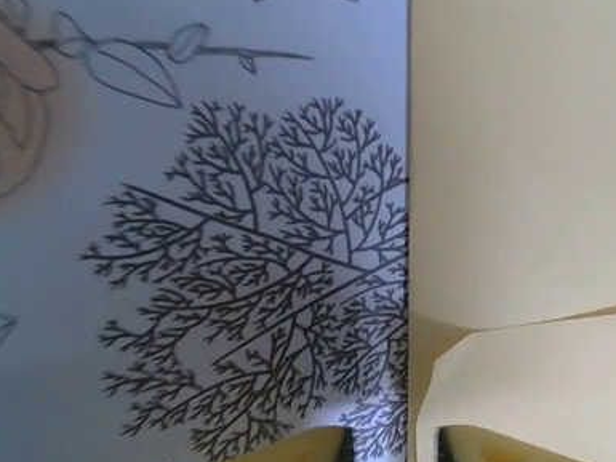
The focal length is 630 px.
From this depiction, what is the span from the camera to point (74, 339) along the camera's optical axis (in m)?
0.086

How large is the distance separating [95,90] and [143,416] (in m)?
0.045

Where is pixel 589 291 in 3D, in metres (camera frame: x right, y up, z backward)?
(0.053, -0.011, -0.112)

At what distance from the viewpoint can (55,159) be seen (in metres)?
0.080

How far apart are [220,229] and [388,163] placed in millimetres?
27

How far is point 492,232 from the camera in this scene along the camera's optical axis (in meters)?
0.103

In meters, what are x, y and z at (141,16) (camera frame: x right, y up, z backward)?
(-0.020, 0.026, -0.078)

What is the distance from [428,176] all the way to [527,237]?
23 millimetres

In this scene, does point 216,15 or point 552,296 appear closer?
point 216,15

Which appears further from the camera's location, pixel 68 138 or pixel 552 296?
pixel 552 296

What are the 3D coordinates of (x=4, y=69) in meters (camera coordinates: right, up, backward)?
(-0.035, 0.019, -0.075)

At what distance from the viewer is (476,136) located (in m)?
0.097

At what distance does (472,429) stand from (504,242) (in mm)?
34

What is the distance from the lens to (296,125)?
8.8 centimetres

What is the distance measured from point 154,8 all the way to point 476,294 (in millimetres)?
66

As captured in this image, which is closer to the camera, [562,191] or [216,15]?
[216,15]

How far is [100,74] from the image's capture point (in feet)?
0.258

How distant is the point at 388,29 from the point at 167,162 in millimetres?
36

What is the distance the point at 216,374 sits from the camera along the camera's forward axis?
9.4 cm

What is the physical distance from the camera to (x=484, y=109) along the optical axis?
97 millimetres

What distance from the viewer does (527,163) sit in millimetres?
102
